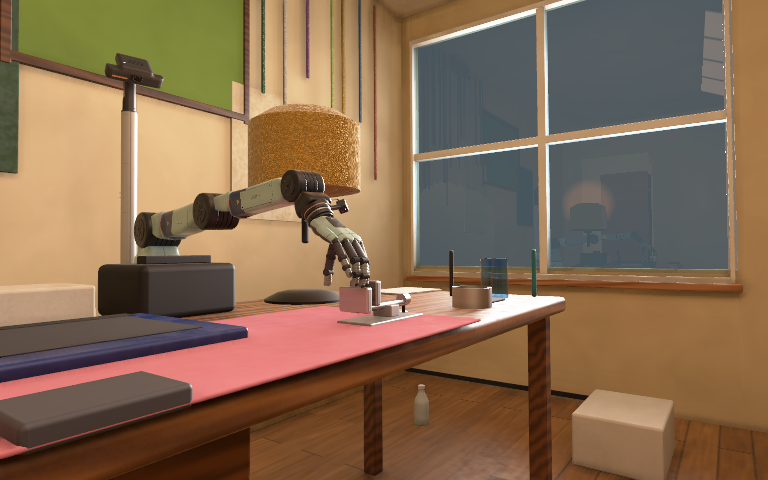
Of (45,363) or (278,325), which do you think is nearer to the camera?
(45,363)

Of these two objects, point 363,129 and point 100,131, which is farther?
point 363,129

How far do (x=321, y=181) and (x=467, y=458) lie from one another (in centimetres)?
159.1

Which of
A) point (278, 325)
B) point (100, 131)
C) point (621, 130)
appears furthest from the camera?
point (621, 130)

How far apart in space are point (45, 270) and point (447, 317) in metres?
1.52

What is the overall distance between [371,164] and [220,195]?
7.115 ft

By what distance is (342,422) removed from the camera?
258.8cm

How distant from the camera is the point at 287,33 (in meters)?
2.75

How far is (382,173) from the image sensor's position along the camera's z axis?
3.47 meters

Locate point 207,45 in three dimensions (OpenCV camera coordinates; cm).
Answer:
(-83.7, -92.2, 230.9)

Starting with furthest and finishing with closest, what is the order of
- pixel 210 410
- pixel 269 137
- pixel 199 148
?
pixel 199 148 → pixel 269 137 → pixel 210 410

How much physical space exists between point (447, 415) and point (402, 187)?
1699 mm

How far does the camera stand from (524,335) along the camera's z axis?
122.69 inches

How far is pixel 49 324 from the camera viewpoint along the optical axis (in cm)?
87.1

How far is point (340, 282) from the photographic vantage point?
3078 millimetres

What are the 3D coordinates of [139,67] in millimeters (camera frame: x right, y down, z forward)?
(-835, -589, 1662)

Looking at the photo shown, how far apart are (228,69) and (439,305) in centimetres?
170.8

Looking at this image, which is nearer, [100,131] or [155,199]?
[100,131]

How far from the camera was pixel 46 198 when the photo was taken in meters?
1.76

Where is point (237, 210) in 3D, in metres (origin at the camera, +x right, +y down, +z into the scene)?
(-0.364, -0.073, 1.210)

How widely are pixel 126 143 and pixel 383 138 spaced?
205.0cm

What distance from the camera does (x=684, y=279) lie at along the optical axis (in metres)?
2.59

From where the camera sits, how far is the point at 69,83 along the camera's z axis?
1.83m
